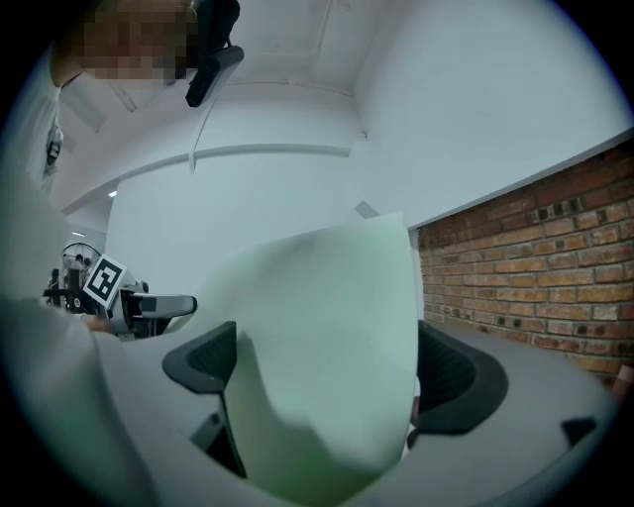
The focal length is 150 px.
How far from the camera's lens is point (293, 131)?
3.321ft

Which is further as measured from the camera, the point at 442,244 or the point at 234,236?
the point at 234,236

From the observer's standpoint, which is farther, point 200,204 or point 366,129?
point 366,129

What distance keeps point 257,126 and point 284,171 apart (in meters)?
0.511

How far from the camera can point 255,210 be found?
0.930 metres

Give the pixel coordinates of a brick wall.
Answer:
(535, 249)

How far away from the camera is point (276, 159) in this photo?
3.321 feet

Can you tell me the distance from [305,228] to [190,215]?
2.678 feet

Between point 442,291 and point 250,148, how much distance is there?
5.399 ft

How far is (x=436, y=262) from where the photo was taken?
781 millimetres

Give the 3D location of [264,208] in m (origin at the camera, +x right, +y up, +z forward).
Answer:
(-0.359, 0.294, 0.945)

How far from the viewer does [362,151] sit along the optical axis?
1.004 meters

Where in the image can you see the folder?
[327,298]

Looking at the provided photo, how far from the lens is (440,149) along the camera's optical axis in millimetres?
514

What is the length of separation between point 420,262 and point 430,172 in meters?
0.579

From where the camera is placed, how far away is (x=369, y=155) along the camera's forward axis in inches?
39.56

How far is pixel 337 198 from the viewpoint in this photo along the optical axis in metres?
1.058

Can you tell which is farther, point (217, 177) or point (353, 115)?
point (353, 115)

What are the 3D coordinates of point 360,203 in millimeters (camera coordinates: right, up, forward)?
(280, 336, 979)
